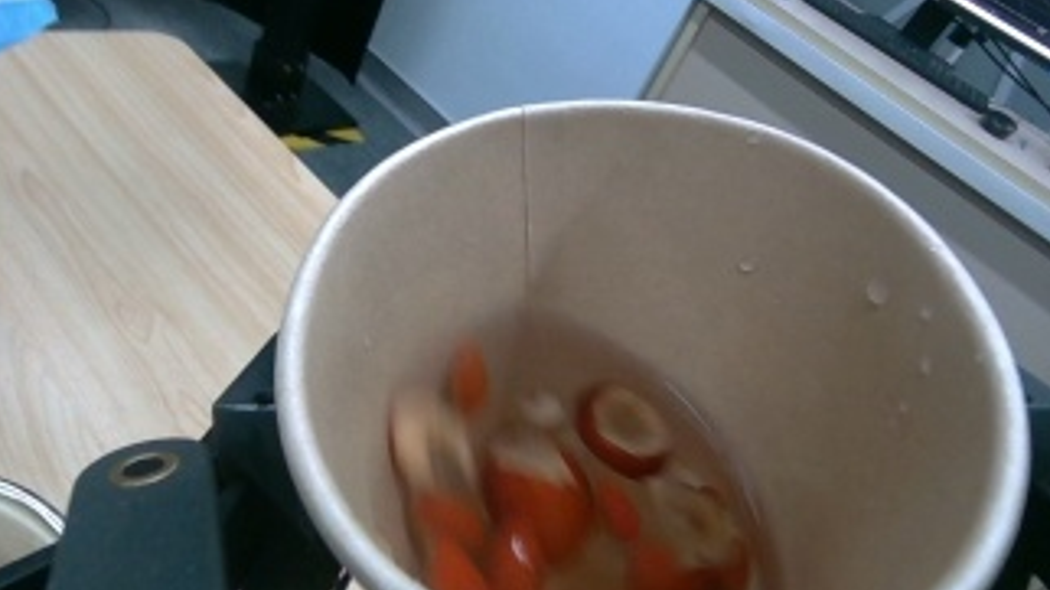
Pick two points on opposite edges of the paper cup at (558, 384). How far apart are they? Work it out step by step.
Physical span ≈ 7.1 cm
Opposite edges: (278, 384), (1019, 384)
Span in the image = 1019 − 278 = 741 px
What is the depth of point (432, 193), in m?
0.093
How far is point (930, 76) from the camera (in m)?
1.383
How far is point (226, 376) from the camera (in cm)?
39.5
